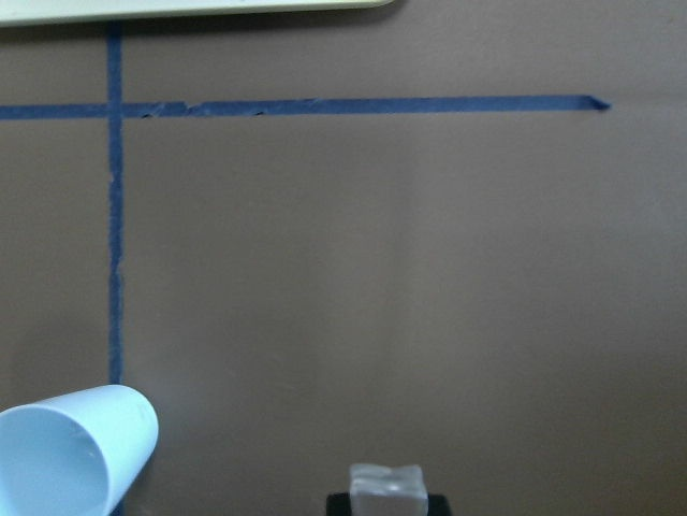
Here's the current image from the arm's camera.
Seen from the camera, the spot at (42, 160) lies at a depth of 33.1 cm.
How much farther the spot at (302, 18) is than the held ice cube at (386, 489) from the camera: 16.6 cm.
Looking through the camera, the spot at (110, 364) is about 33.0 cm away.
